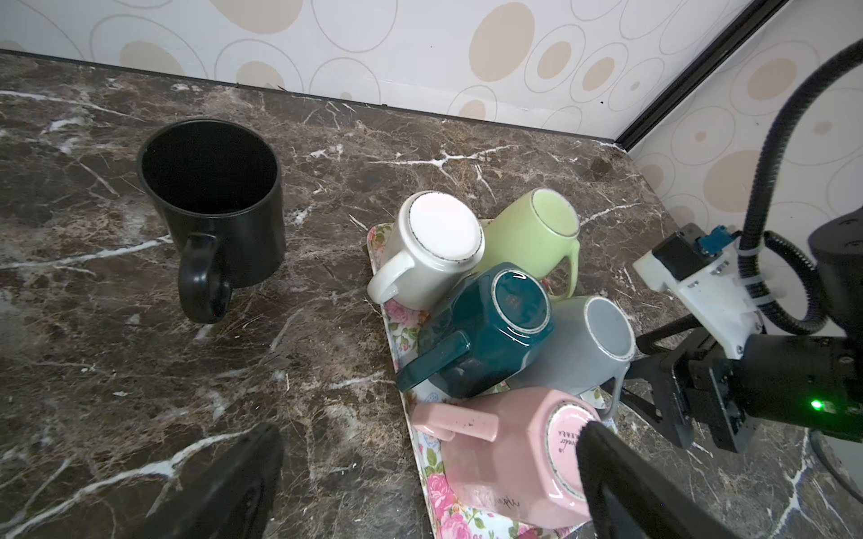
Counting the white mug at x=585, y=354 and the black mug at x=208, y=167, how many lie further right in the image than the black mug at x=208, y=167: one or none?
one

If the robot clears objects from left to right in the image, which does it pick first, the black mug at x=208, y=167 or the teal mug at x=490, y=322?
the black mug

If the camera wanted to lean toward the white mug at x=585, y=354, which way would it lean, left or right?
right

